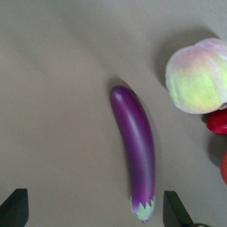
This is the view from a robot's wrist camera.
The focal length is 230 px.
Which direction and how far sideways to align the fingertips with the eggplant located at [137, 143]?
From here, 4.5 centimetres right.
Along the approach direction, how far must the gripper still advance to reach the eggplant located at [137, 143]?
13.8 centimetres.
